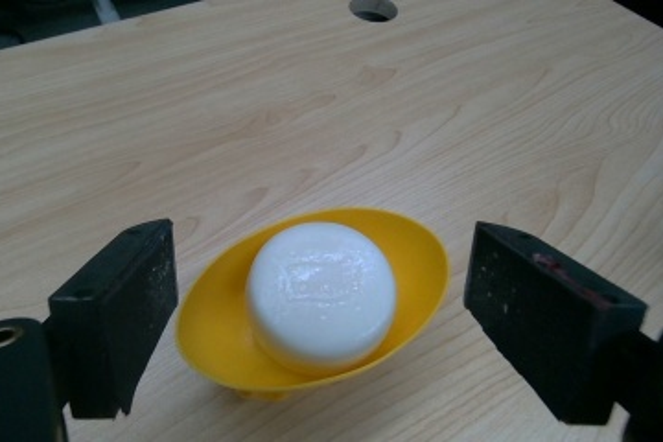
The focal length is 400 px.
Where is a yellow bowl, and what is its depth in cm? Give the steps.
Position in the image: (220, 350)
Edges: (180, 344), (445, 256)
Apparent size = √((445 − 180)² + (344 − 256)²) = 279 px
True size ≈ 12.6 cm
Depth = focal length × true size / apparent size = 400 × 12.6 / 279 = 18.1 cm
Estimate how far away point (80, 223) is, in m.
0.25
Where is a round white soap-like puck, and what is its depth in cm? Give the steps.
Position in the image: (321, 284)
Edges: (247, 297), (395, 297)
Apparent size = 395 − 247 = 148 px
True size ≈ 6.1 cm
Depth = focal length × true size / apparent size = 400 × 6.1 / 148 = 16.5 cm
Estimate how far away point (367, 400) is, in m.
0.20
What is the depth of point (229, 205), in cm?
26.4
